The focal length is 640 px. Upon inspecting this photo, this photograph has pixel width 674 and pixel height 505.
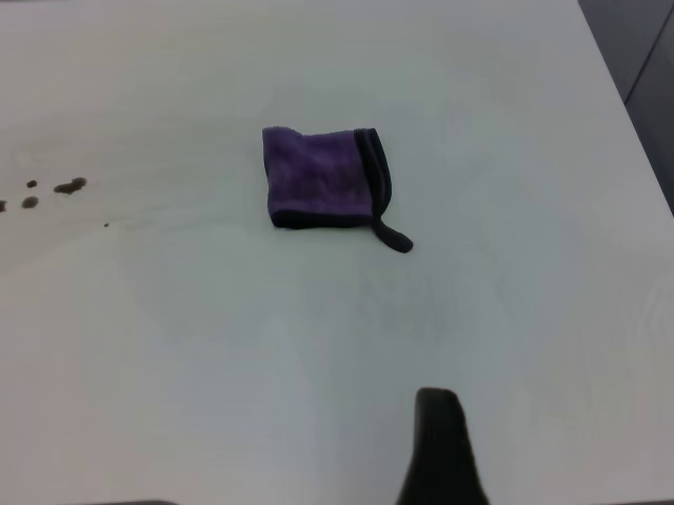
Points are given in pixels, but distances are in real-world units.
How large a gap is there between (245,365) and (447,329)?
6.50 inches

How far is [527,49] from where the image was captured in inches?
28.16

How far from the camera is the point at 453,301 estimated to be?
539mm

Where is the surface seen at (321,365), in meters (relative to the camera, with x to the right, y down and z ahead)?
(-0.008, 0.085, 0.506)

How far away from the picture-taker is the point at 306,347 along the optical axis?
0.515 meters

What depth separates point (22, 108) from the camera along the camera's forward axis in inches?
26.18

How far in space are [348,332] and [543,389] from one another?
15.7 centimetres

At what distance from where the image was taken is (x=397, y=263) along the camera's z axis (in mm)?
560

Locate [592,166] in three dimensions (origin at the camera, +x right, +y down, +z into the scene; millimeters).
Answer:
(251, -88, 621)

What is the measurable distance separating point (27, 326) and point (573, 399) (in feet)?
1.430

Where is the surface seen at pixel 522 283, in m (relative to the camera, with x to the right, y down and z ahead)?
(0.163, 0.022, 0.549)

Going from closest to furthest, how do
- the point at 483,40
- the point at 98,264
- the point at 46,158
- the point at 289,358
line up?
the point at 289,358, the point at 98,264, the point at 46,158, the point at 483,40

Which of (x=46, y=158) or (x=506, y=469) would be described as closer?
(x=506, y=469)

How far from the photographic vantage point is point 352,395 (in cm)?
49.3

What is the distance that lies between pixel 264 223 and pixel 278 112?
14.4 centimetres

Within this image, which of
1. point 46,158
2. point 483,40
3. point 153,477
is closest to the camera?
point 153,477

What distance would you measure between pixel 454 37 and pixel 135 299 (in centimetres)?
45.6

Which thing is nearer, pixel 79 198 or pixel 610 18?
pixel 79 198

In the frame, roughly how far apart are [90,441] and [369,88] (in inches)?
17.14

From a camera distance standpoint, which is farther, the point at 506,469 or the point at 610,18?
the point at 610,18

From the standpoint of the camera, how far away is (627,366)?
0.507m

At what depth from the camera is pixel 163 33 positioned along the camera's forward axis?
731mm

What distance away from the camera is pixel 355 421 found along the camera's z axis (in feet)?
1.579
